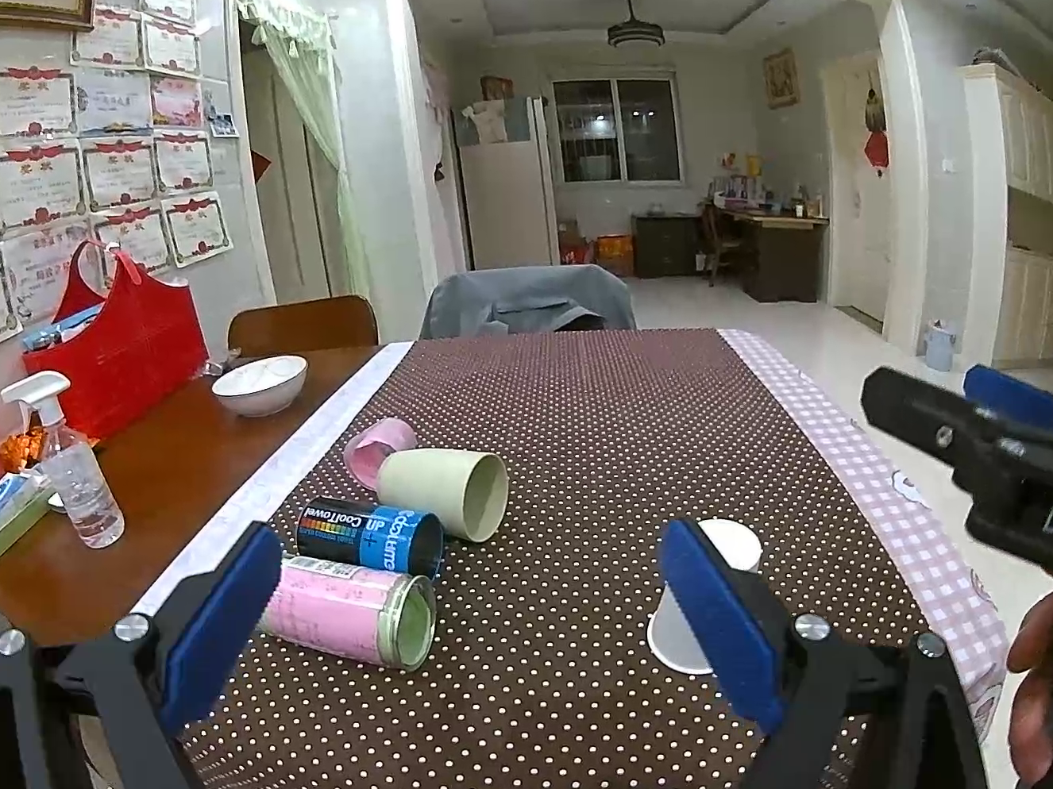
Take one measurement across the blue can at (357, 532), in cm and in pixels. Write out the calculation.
Actual span: about 12.5 cm
Edges: (298, 522), (445, 549)
Span in the image = sqrt((445 - 298)^2 + (549 - 522)^2) = 149 px
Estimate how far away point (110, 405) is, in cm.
74.8
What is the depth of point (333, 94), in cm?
211.5
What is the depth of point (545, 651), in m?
0.301
